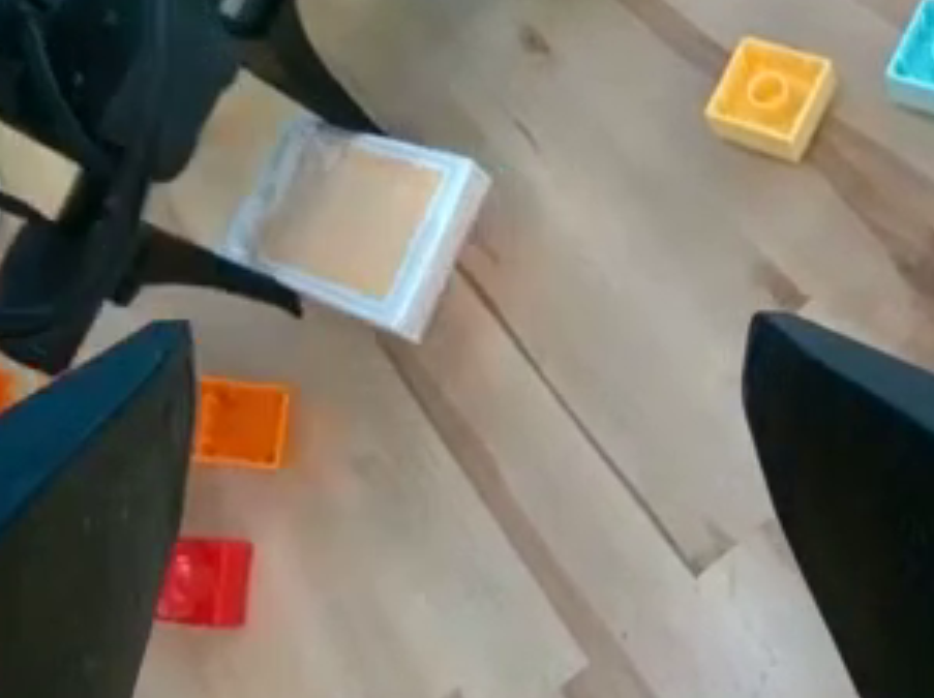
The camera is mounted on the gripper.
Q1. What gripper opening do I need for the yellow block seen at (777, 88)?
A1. About 3.6 cm.

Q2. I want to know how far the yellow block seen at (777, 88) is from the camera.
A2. About 34.3 cm.

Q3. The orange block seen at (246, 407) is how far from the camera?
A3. About 39.8 cm.

